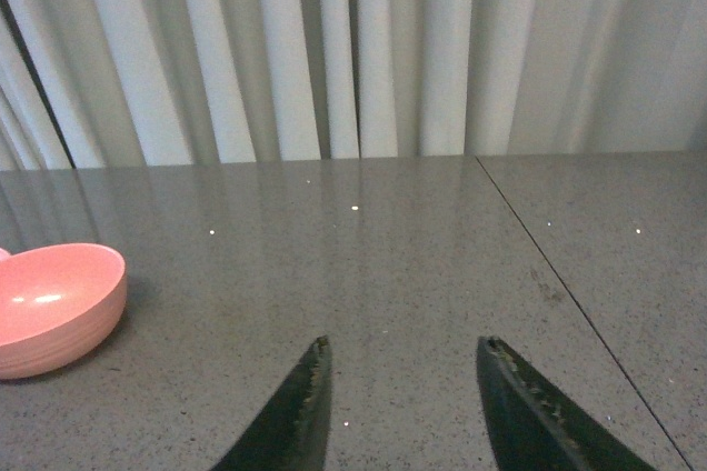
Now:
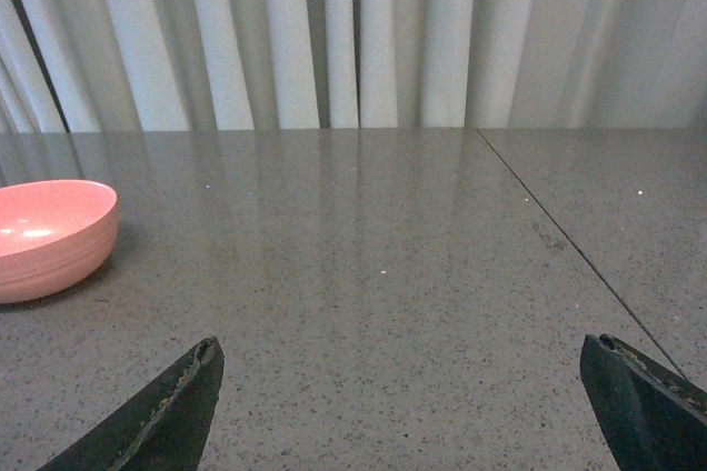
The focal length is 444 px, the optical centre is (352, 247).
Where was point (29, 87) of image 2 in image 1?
[35, 127]
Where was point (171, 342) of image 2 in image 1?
[182, 417]
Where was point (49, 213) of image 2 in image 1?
[60, 276]
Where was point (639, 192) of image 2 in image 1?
[637, 231]
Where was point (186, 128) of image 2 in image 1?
[189, 161]
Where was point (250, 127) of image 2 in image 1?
[252, 159]
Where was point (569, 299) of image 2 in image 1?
[566, 360]
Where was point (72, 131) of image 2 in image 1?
[78, 167]
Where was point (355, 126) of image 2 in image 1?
[355, 156]
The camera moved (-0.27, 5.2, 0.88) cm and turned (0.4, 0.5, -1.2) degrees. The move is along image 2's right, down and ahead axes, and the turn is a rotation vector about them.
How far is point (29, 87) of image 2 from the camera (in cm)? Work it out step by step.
Match in image 1: (35, 127)
Lens distortion: small
Corrected for the turn = (35, 127) rotated by (-0.4, -0.5, 1.2) degrees = (32, 123)
Disparity in y = 123 − 87 = 36 px
Pixels from centre = 123 − 247 = -124 px
Depth = (focal length × move down − pixels from centre × move ahead) ÷ disparity = (444 × 5.2 − (-124) × 0.88) ÷ 36 = (2308.8 − (-109.12)) ÷ 36 = 2417.92 ÷ 36 = 67.2 cm
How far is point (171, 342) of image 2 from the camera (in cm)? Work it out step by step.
Match in image 1: (182, 417)
Lens distortion: small
Corrected for the turn = (182, 417) rotated by (-0.4, -0.5, 1.2) degrees = (173, 417)
Disparity in y = 417 − 342 = 75 px
Pixels from centre = 417 − 247 = 170 px
Depth = (focal length × move down − pixels from centre × move ahead) ÷ disparity = (444 × 5.2 − 170 × 0.88) ÷ 75 = (2308.8 − 149.6) ÷ 75 = 2159.2 ÷ 75 = 28.8 cm
